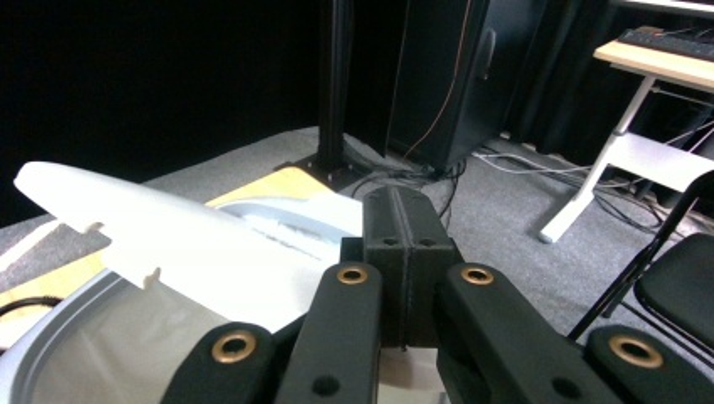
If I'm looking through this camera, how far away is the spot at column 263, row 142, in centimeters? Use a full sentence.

The distance from the camera to the spot at column 263, row 142 is 189cm.

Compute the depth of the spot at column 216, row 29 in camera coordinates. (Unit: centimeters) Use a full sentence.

The distance between the lens and the spot at column 216, row 29 is 127cm.

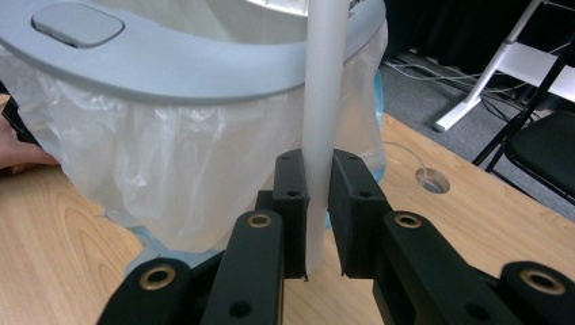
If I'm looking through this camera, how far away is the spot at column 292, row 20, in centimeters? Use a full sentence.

The distance from the camera to the spot at column 292, row 20 is 23cm.

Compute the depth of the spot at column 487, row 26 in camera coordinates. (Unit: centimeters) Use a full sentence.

The distance between the lens and the spot at column 487, row 26 is 171cm.

